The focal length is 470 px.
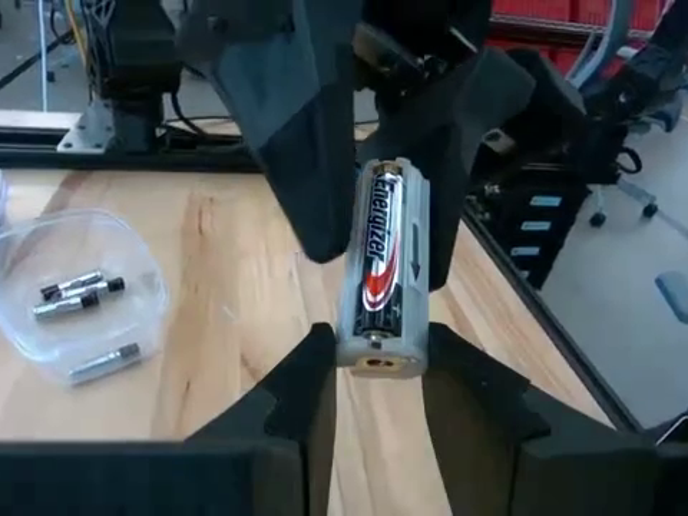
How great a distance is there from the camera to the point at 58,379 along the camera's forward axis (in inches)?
11.37

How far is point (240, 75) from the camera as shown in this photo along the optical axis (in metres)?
0.134

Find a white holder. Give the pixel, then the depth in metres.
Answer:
(379, 349), 0.097 metres

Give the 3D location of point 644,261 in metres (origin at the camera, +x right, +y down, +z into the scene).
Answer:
(1.434, 0.017, 2.225)

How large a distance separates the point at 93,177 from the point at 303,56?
1.567ft

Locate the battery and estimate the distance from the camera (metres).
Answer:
(386, 251), 0.109 metres

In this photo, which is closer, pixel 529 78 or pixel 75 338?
pixel 529 78

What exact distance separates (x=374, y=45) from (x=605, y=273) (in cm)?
227.1

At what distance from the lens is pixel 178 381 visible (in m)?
0.299

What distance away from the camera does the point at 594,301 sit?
6.258 feet

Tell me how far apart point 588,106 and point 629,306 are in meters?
1.563

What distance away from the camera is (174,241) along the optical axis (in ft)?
1.404

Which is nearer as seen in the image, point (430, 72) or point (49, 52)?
point (430, 72)

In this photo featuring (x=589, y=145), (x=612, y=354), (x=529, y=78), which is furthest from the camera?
(x=612, y=354)

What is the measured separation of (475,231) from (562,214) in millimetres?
248

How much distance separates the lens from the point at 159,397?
0.288 meters

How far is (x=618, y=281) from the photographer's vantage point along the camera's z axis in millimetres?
2048

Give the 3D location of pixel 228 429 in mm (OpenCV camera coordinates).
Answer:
(-15, 23, 60)

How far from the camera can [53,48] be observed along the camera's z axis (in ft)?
11.043
